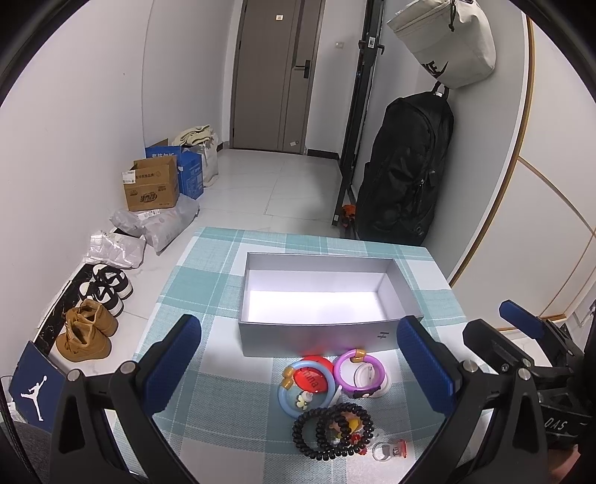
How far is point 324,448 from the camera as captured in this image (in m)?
0.142

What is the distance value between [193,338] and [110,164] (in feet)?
3.840

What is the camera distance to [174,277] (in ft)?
0.930

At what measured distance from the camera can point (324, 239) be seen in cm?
40.4

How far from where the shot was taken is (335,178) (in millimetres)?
1892

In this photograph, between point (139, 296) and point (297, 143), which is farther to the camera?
point (297, 143)

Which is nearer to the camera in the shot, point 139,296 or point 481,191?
point 481,191

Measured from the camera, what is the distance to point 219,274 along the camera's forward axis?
12.05 inches

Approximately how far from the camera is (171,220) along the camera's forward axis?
958 millimetres

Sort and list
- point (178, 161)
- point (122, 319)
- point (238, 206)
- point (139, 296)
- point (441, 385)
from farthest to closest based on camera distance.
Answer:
point (238, 206), point (178, 161), point (139, 296), point (122, 319), point (441, 385)

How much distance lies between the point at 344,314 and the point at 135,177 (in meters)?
1.075

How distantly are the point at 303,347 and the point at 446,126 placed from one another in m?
0.540

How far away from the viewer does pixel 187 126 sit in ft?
4.687

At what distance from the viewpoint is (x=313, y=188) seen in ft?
5.420

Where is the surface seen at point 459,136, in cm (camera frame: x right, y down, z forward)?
(38.3, -27.9, 38.9)

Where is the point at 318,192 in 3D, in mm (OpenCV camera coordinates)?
(149, -442, 1607)

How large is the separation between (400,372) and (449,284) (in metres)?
0.353

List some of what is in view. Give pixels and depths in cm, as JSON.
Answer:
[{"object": "red disc", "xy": [310, 376], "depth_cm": 20.2}, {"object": "worktop", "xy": [208, 298], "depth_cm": 27.0}]
